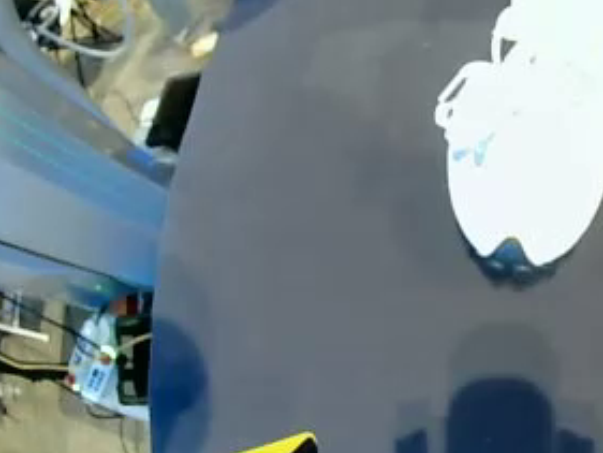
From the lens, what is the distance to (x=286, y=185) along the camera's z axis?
1.184ft

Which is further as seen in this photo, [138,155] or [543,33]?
[138,155]

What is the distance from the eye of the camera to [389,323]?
0.292 meters

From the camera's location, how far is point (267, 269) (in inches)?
13.64

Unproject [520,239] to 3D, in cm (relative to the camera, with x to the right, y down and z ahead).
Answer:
(11.4, 0.6, 21.6)

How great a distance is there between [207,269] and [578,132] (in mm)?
293

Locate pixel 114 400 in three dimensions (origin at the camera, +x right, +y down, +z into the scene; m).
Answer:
(-0.477, 0.371, 0.960)

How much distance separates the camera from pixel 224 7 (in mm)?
1746

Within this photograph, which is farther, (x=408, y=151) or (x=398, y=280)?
(x=408, y=151)

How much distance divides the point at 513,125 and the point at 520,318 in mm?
123

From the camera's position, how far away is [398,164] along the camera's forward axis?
324 mm

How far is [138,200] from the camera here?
2.428 feet

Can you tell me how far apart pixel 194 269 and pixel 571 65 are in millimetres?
319

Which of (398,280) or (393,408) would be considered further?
(398,280)

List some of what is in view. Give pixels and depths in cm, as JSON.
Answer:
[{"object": "shoe", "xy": [541, 97], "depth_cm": 21.3}]

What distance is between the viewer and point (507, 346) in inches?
9.96

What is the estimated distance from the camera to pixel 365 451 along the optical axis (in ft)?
0.901

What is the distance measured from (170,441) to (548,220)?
0.339 metres
